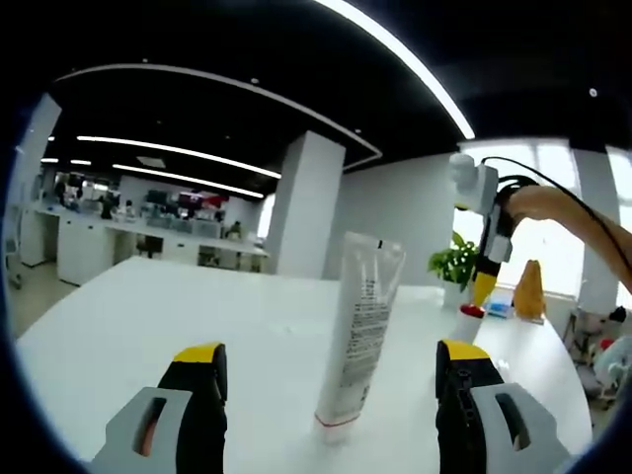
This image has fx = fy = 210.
Need depth of the potted plant at 453,265 from the camera. I need it in millimetres.
853
Check if the red collar at 473,311 is closer to camera than the tall white tube at 357,331.
Nope.
Does the surface at 395,176 sit beyond the 5000 mm mark from the camera?
Nope.
At what distance from the camera does the surface at 349,262 appear in millimetres?
130
how far is the potted plant at 453,265 from the red collar at 473,311 in real life
I need it in millimetres.
740
How far from the surface at 364,244 is the tall white tube at 357,331 in millimetres?
57
Estimate depth: the surface at 211,186. I need it in millimetres.
4517
